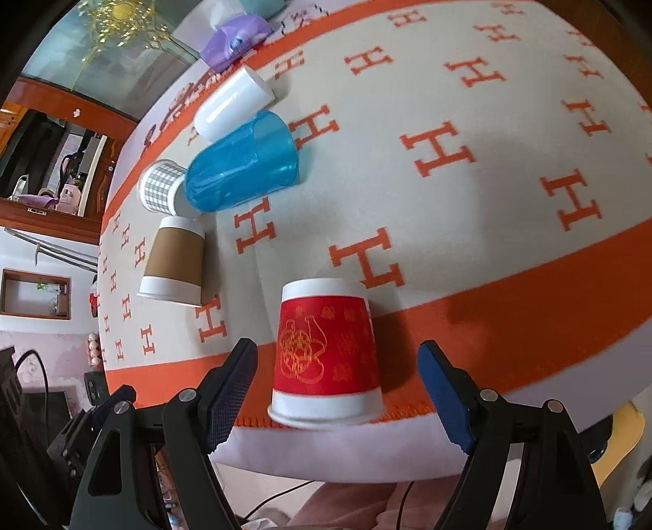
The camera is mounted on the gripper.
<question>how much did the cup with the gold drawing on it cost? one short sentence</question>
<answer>i can't tell its price from the photo.</answer>
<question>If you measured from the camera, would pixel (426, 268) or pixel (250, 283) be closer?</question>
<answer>pixel (426, 268)</answer>
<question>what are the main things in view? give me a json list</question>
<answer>["red and white paper cup", "brown and white paper cup", "blue translucent cup", "white cup", "patterned paper cup", "purple packet", "tablecloth with orange h's", "black gripper"]</answer>
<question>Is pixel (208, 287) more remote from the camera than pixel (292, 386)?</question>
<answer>yes</answer>
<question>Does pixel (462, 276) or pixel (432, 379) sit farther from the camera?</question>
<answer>pixel (462, 276)</answer>
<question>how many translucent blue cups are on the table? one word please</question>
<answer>one</answer>
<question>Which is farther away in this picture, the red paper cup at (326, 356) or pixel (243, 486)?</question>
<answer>pixel (243, 486)</answer>
